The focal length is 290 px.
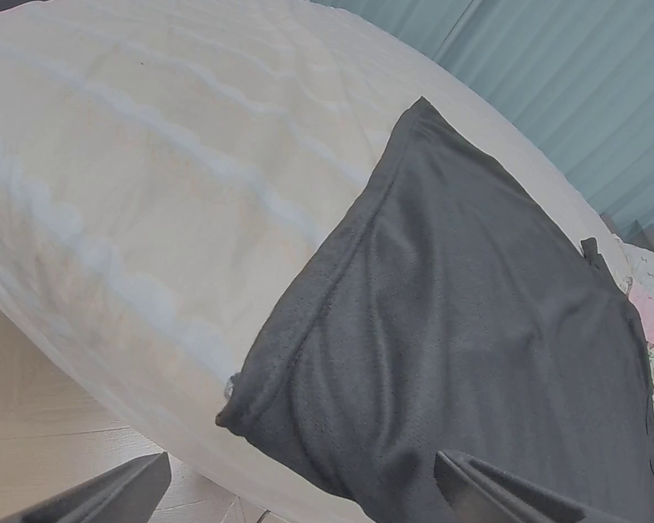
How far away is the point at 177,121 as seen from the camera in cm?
15.0

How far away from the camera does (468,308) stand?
15.8cm

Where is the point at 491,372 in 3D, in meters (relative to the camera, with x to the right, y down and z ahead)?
(0.091, 0.057, 0.139)

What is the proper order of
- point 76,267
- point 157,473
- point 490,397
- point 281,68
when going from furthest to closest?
point 281,68, point 490,397, point 76,267, point 157,473

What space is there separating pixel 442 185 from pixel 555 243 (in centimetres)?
22.5

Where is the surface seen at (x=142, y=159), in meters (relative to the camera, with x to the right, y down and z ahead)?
(-0.087, -0.053, 0.123)

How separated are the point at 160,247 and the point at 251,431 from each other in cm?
8.0

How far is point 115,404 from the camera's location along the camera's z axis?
0.162 m

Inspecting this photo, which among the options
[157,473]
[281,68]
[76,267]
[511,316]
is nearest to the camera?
[157,473]

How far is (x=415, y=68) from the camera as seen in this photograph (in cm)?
66.3

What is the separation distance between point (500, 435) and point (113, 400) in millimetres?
245

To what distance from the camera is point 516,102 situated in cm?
130.2

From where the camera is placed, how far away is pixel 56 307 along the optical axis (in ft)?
0.363

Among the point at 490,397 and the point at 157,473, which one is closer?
the point at 157,473

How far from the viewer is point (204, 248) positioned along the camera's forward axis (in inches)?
4.36

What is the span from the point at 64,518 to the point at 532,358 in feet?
0.789

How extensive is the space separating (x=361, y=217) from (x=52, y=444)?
21.40 inches

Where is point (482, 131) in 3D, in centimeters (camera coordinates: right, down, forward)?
(30.7, -26.6, 53.1)

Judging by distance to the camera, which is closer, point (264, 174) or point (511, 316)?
point (264, 174)

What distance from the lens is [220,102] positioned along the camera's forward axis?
0.593 feet

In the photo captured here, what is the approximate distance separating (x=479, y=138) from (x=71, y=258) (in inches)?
22.09

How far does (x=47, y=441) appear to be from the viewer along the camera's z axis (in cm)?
26.8

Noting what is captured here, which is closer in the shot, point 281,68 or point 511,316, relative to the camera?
point 511,316
